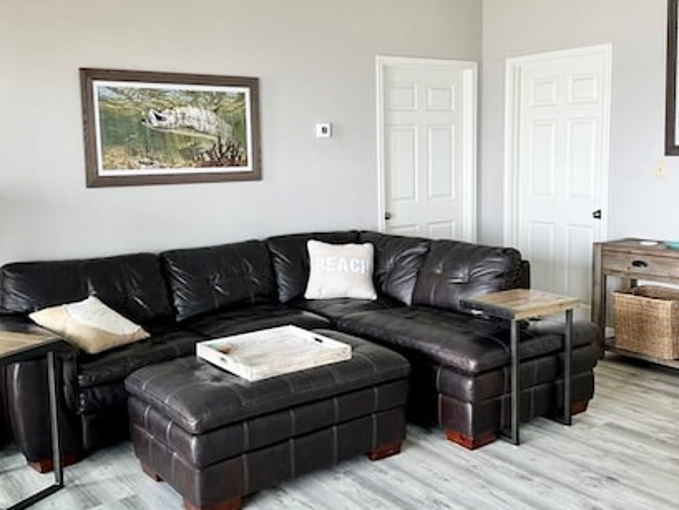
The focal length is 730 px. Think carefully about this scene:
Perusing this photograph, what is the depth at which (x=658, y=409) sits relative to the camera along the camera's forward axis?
3.99 m

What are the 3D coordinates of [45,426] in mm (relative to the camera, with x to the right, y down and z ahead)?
(-1327, 772, 3340)

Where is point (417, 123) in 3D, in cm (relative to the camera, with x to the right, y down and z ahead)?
(62, -104, 576)

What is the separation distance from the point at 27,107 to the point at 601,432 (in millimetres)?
3507

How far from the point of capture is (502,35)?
19.1 ft

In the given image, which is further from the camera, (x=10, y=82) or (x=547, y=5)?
(x=547, y=5)

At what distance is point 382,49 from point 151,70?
1.83 meters

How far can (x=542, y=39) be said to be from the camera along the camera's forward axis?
5518mm

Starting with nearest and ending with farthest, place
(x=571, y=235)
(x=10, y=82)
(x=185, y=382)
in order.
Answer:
(x=185, y=382), (x=10, y=82), (x=571, y=235)

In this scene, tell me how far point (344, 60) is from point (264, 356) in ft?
9.00

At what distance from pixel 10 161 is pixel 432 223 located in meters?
3.22

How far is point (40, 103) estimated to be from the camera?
4.07m

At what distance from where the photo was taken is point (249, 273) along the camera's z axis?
459 cm

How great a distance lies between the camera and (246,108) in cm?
483

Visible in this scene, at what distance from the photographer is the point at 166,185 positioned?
15.0 feet

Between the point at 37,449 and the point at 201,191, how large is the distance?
1.93 m

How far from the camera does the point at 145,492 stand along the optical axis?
3.17m

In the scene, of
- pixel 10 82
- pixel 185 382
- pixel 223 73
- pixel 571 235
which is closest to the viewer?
pixel 185 382

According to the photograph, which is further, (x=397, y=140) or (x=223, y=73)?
(x=397, y=140)

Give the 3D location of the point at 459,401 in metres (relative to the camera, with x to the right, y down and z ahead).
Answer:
(0.57, 0.70, 3.50)

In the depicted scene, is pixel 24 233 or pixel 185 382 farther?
pixel 24 233

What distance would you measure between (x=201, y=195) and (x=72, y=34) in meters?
1.21

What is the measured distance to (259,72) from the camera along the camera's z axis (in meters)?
4.87
